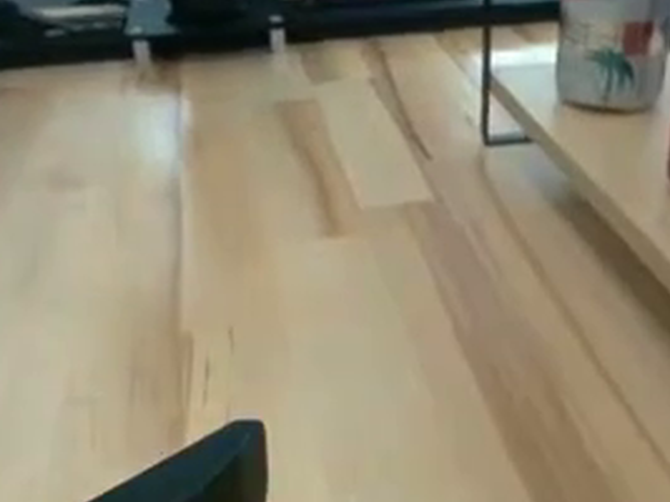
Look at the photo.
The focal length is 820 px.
(1) Relative to the camera, is the spot at (x=372, y=207) farther off than the spot at (x=126, y=400)? Answer yes or no.
Solution: Yes.
(2) Under 0.2 m from the camera, the spot at (x=535, y=325)? Answer yes or no.
Solution: No.
(3) Determine whether the spot at (x=457, y=43) or the spot at (x=284, y=402) is closer to the camera.
Solution: The spot at (x=284, y=402), I think.
